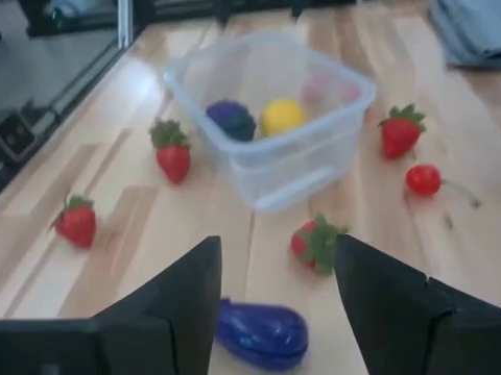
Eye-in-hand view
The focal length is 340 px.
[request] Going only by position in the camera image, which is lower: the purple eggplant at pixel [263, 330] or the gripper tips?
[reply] The purple eggplant at pixel [263, 330].
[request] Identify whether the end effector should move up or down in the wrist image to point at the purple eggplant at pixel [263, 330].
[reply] Down.
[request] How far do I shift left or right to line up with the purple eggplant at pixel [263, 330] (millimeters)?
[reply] Left: 2 mm.
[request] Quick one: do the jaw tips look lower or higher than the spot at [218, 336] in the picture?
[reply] Higher.
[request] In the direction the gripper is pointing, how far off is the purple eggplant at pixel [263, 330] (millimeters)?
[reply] 46 mm.
